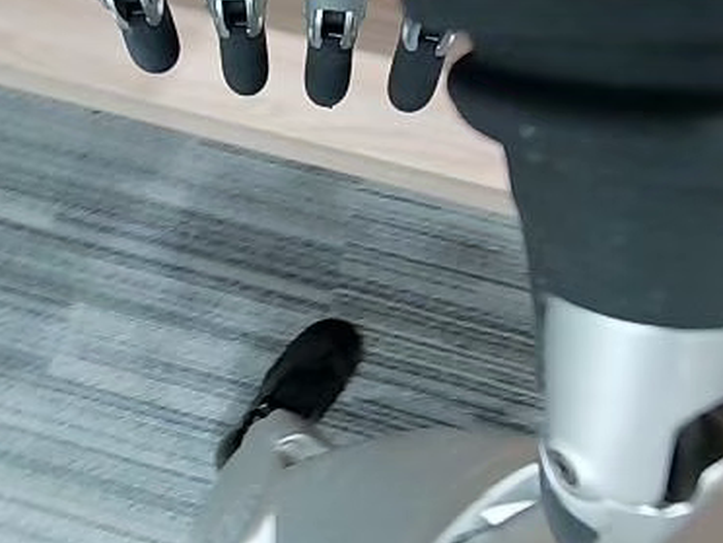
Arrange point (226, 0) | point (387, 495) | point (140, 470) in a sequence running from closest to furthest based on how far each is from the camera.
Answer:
point (226, 0)
point (387, 495)
point (140, 470)

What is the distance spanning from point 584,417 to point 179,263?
56.4cm

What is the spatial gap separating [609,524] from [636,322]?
0.04 meters

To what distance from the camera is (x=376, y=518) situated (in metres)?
0.19

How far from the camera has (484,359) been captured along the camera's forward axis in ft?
2.04

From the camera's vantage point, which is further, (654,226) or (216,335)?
(216,335)

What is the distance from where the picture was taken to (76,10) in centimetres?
57.5

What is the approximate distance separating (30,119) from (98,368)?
0.28 m

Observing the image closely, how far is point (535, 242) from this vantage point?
0.245ft

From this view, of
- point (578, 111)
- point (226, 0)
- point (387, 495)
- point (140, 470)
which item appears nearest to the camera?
point (578, 111)

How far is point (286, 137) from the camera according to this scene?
589 millimetres

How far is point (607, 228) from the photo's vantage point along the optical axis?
65 mm

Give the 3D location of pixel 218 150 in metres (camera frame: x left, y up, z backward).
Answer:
(0.152, 0.129, -0.630)

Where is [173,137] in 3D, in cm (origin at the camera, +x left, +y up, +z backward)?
(20.0, 14.4, -62.7)

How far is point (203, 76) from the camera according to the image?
0.58 meters

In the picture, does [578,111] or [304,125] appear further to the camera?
[304,125]

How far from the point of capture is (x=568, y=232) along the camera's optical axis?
6.8 cm

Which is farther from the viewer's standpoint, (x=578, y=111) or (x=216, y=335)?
(x=216, y=335)

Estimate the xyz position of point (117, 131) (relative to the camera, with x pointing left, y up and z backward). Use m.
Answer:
(0.261, 0.151, -0.620)

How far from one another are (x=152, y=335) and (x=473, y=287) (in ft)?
1.06

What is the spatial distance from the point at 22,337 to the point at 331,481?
1.519ft

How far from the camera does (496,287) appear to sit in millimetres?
636

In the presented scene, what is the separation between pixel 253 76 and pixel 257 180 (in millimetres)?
445
